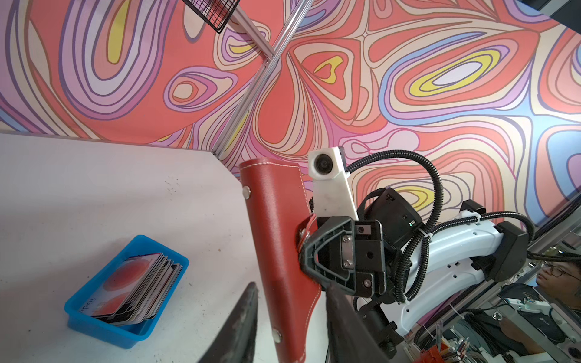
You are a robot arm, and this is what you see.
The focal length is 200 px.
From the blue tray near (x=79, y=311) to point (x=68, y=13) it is 476 mm.
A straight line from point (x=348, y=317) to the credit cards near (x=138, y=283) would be 321 mm long.
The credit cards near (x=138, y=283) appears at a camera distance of 277 mm.
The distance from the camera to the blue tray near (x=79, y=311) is 242 mm.
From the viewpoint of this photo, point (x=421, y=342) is 653 mm away.
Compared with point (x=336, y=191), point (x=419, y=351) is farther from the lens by 396 mm.
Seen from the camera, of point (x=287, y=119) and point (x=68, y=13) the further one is point (x=287, y=119).
